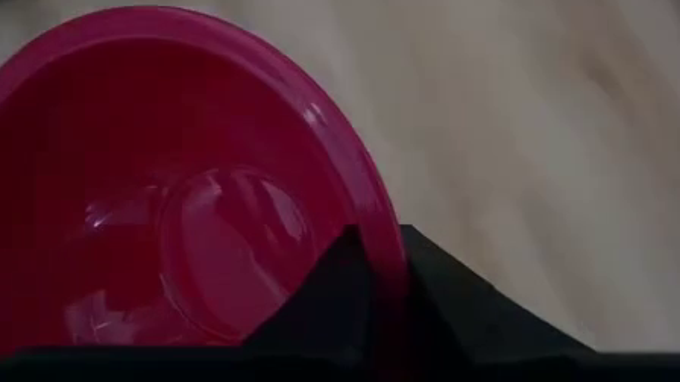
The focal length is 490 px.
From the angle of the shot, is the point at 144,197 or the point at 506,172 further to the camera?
the point at 506,172

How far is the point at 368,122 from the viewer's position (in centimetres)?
28.3

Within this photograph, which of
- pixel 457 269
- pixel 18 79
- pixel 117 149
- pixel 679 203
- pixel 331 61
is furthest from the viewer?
pixel 331 61

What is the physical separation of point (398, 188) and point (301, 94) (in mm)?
191

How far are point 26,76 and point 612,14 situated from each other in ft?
0.859

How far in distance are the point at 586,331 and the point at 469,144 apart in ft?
0.347

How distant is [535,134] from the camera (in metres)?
0.255

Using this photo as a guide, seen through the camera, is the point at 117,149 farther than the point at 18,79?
Yes

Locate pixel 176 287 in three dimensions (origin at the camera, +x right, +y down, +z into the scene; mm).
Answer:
(-47, 27, 142)

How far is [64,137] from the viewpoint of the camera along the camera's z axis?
127 millimetres

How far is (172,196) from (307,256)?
0.043 m

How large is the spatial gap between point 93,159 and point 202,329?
57 millimetres

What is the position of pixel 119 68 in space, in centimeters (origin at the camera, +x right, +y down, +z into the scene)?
(-5.4, -3.0, 11.8)

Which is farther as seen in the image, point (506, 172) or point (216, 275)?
point (506, 172)

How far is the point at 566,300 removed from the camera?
243 mm

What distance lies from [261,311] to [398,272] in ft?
0.221

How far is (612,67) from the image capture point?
0.247m

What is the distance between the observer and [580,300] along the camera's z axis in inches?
9.48

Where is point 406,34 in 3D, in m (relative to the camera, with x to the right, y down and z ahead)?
(0.038, -0.091, 0.282)

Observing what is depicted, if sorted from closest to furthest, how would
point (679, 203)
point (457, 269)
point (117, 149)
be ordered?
1. point (457, 269)
2. point (117, 149)
3. point (679, 203)

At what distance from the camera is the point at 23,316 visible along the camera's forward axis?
12.3 cm

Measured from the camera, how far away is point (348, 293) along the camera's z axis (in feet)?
0.240

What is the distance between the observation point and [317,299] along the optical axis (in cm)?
7.1
